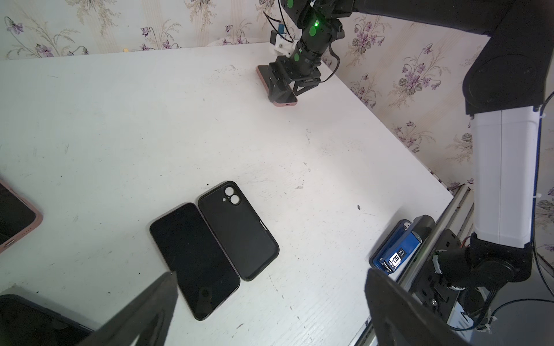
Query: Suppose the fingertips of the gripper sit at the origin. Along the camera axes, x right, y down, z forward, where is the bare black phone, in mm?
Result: (-116, 74, 190)
